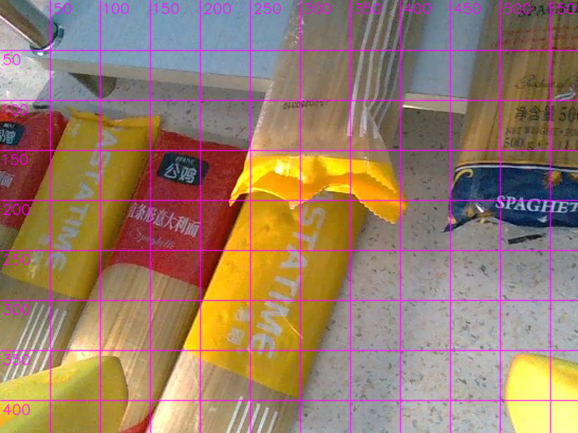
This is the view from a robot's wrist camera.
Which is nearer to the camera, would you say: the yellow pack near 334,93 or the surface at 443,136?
The yellow pack near 334,93
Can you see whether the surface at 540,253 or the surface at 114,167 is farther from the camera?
The surface at 114,167
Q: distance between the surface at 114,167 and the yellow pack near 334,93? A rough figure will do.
204 mm
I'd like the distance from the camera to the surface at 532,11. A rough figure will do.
196 mm
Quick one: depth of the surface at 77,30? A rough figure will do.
327 mm
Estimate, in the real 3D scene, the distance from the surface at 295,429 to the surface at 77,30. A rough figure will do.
331 mm
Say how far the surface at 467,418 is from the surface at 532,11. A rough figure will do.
218 mm
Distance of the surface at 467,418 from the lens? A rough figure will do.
227 mm
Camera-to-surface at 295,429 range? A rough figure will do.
252 mm
